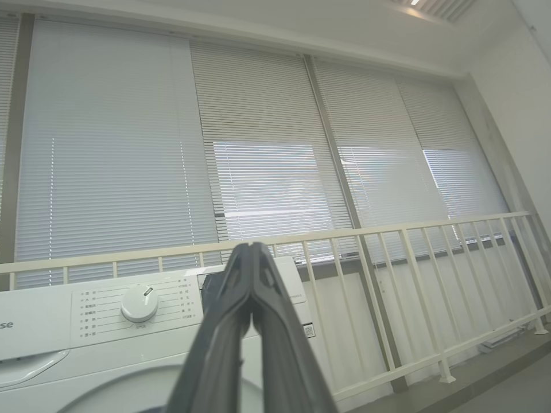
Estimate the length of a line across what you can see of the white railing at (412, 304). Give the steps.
Actual size ~ 76.2 cm
Opposite edges: (402, 224), (420, 368)
Size in the image = sqrt((420 - 402)**2 + (368 - 224)**2) = 145 px
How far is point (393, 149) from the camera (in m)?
1.96
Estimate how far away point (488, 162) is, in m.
2.28
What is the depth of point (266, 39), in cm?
181.7
